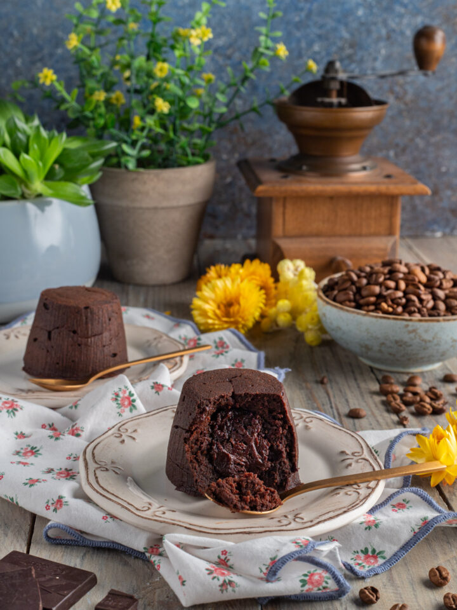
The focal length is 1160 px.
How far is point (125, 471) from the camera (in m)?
0.660
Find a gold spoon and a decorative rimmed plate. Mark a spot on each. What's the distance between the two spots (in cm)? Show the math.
Gold spoon: pixel (347, 480), depth ≈ 63.6 cm
Decorative rimmed plate: pixel (168, 508), depth ≈ 63.2 cm
Gap across the image ≈ 9.9 cm
Depth gap = 63.6 − 63.2 = 0.4 cm
Straight-line distance = √(gap across the image² + depth gap²) = √(9.9² + 0.4²) = 9.9 cm
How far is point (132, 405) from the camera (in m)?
0.754
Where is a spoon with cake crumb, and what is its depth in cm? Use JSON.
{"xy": [269, 497], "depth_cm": 64.3}
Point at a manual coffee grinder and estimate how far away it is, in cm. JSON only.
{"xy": [335, 174], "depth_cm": 103.6}
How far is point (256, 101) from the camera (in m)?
1.204
